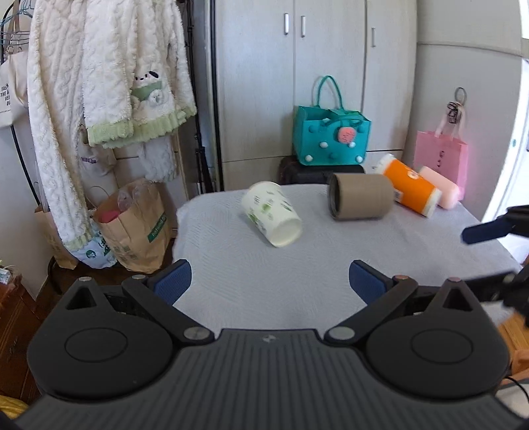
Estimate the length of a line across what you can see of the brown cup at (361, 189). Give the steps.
Actual span ~ 7.7 cm
Edges: (361, 173), (361, 220)
Span in pixels = 220 - 173 = 47 px
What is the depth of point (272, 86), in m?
0.922
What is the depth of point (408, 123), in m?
1.153
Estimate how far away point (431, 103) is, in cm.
96.7
